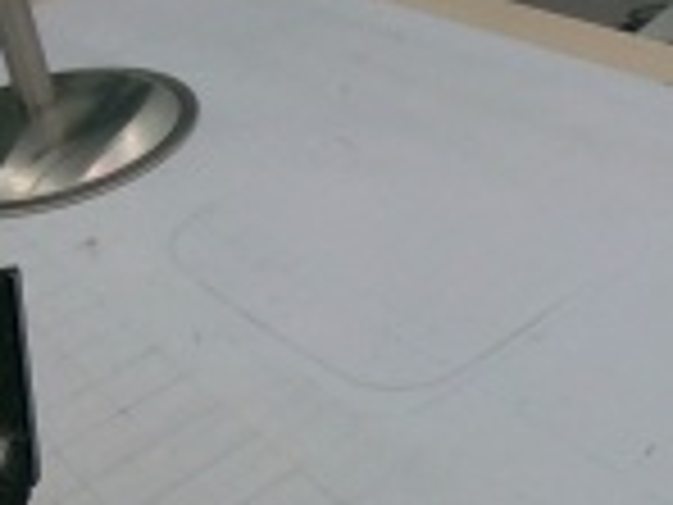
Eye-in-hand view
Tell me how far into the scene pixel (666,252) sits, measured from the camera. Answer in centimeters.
The camera is 32.4 centimeters from pixel (666,252).
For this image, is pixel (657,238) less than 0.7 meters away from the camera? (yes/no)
yes
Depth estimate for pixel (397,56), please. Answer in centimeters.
Close to 49.3 centimeters.
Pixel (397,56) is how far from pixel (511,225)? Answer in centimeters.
~17.0 centimeters
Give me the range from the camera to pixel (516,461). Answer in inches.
That's 10.1 inches.
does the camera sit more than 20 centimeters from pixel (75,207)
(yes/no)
yes
